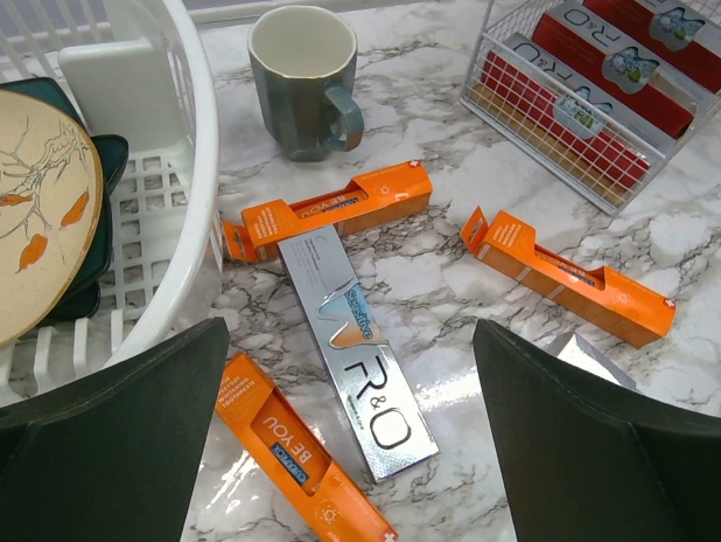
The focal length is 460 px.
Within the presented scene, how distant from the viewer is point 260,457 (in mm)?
292

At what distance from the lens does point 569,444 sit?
0.261ft

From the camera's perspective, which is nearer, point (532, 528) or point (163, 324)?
point (532, 528)

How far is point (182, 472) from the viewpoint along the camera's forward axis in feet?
0.380

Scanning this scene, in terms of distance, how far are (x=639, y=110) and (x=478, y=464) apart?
1.239ft

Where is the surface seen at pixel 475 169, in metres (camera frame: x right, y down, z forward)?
(0.113, -0.099, 0.447)

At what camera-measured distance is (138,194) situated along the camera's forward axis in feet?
1.320

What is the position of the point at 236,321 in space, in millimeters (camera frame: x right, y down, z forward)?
(-99, 40, 364)

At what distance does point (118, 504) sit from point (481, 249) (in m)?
0.342

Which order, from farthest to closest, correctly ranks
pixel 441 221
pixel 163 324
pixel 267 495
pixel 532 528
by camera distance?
pixel 441 221 → pixel 267 495 → pixel 163 324 → pixel 532 528

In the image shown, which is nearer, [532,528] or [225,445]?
[532,528]

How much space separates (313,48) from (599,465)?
379 mm

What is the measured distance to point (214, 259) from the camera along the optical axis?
1.060 feet

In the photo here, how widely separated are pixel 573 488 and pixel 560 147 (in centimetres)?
42.0

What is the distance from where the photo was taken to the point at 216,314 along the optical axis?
36.5 centimetres

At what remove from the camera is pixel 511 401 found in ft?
0.364

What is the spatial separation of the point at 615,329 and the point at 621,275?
4.6cm

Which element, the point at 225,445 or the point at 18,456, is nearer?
the point at 18,456

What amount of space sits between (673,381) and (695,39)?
36.3 centimetres

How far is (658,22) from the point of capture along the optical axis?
490 mm

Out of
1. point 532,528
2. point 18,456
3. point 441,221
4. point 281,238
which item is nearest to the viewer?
point 18,456

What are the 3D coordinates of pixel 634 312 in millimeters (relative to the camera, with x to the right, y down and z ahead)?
(214, 32, 353)

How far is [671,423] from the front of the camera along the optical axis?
0.065m
